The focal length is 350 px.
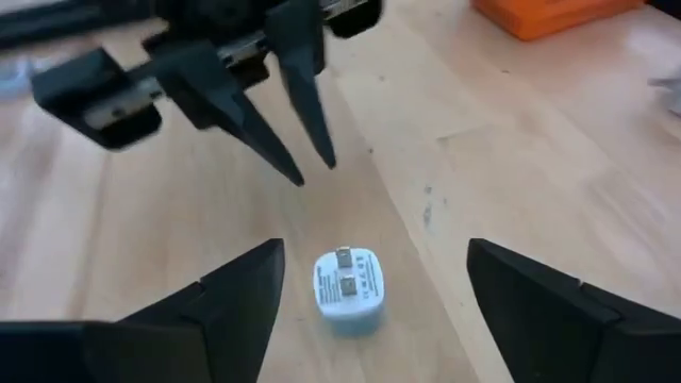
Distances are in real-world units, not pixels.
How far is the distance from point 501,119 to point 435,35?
0.124m

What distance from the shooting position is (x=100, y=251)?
20.8 cm

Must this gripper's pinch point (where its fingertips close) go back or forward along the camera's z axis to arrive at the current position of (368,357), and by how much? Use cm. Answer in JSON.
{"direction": "forward", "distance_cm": 4.9}

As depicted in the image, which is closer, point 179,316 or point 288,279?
point 179,316

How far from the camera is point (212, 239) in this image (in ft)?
0.676

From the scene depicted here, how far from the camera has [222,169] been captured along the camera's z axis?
9.47 inches

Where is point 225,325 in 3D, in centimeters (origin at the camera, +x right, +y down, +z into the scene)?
(-2.2, 2.5, 6.6)

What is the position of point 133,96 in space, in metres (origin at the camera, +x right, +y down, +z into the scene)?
(-0.102, -0.047, 0.167)

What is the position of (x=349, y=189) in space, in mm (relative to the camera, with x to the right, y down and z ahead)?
(4, -2, 219)

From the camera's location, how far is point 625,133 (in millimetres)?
226

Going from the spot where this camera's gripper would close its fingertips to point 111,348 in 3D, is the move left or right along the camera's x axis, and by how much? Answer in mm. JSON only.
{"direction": "left", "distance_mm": 37}

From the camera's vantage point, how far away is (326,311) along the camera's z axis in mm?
139

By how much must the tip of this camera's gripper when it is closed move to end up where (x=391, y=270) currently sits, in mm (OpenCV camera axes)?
(15, 23, 74)

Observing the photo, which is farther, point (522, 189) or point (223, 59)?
point (522, 189)

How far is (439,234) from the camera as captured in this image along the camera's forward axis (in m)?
0.194

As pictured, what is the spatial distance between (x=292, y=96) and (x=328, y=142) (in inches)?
1.14

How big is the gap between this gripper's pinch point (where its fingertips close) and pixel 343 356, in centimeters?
7.7

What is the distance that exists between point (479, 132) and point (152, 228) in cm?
22.5

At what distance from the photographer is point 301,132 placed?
0.257 metres

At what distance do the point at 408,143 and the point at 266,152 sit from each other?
0.116 m

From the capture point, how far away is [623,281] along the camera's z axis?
0.168 metres

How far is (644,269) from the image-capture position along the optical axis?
0.560ft

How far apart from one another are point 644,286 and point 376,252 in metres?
0.131

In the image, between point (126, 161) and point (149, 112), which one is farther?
point (126, 161)

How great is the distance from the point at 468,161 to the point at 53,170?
0.302 m

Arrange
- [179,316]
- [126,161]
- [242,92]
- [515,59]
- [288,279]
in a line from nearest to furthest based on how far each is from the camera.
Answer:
1. [179,316]
2. [242,92]
3. [288,279]
4. [126,161]
5. [515,59]

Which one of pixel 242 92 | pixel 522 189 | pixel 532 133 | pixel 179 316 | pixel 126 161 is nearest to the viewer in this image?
pixel 179 316
